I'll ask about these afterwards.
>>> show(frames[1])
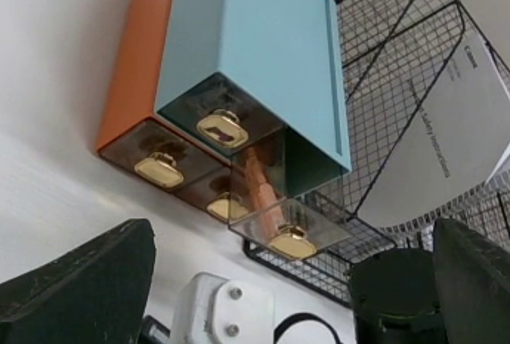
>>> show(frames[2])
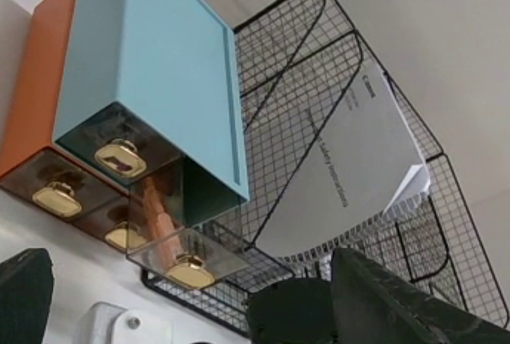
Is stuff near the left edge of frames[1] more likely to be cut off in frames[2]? yes
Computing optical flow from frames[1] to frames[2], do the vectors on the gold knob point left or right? left
